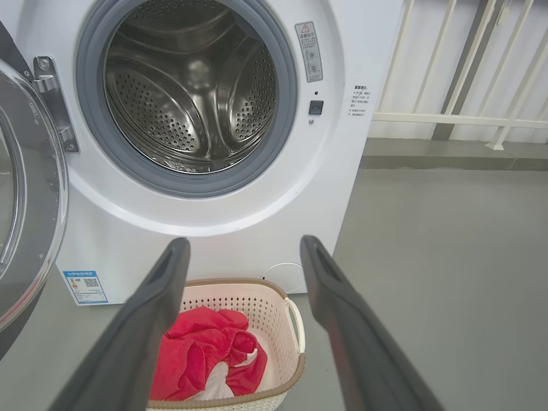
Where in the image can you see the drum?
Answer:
x=193, y=92
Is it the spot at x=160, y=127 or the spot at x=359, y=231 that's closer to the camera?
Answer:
The spot at x=160, y=127
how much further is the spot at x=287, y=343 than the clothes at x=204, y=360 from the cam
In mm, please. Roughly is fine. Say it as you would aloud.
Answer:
Sixty-six millimetres
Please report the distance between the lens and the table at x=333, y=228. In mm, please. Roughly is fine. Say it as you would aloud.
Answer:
No table in this image
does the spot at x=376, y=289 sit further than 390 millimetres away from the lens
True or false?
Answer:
True
